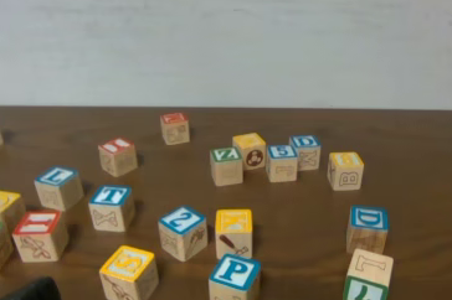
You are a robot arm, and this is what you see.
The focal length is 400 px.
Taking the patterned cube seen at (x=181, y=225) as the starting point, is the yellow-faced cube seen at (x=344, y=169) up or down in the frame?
Up
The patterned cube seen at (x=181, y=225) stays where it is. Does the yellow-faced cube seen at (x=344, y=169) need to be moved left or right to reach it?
Left
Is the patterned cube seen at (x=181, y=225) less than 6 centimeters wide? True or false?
True
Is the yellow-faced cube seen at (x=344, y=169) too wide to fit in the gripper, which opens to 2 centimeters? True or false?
True
